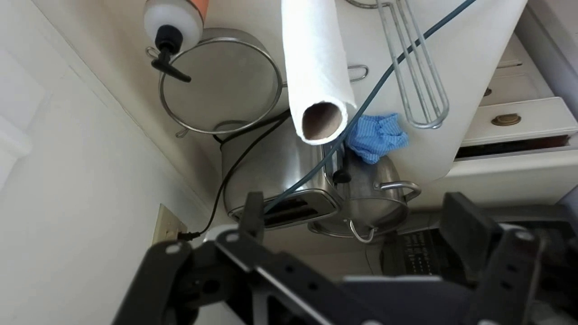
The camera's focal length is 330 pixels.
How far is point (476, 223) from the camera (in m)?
0.13
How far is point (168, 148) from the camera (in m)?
0.63
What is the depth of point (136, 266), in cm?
53.5
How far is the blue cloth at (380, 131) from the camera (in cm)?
69.2
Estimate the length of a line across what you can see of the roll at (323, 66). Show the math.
Actual size ≈ 5.4 cm
Opposite edges: (286, 75), (346, 62)
Size in the image = √((346 − 286)² + (75 − 62)²) = 61 px
